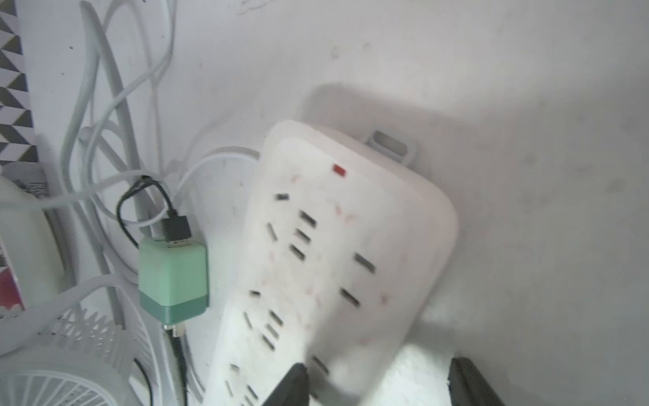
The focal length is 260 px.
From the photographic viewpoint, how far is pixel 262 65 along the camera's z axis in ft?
0.427

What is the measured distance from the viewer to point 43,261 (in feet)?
1.082

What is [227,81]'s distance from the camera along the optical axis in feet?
0.482

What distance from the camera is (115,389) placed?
0.192m

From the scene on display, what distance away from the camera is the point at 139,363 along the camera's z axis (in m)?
0.250

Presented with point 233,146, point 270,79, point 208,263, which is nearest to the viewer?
point 270,79

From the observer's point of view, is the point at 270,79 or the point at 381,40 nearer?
the point at 381,40

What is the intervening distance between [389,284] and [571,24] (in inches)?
3.26

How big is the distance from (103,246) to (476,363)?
32.6 centimetres

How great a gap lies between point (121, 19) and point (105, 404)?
0.256 m

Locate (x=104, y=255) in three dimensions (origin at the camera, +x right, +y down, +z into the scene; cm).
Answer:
(-21.5, 4.9, 27.7)

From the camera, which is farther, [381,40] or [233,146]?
[233,146]

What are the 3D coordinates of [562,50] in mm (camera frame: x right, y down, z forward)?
(66, -39, 68)

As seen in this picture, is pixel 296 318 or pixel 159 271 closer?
pixel 296 318

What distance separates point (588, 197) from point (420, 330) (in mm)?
66

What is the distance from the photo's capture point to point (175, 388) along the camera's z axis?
0.204 m

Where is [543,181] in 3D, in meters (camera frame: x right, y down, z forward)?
(0.065, -0.006, 0.072)

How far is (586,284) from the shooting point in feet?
0.221

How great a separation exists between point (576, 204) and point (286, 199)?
91 millimetres

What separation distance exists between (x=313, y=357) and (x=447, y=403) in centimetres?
5.3

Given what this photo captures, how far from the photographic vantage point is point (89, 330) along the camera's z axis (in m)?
0.203

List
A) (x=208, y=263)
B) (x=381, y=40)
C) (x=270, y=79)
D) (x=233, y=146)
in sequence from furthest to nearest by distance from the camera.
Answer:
(x=208, y=263)
(x=233, y=146)
(x=270, y=79)
(x=381, y=40)

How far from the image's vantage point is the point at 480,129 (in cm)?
8.0
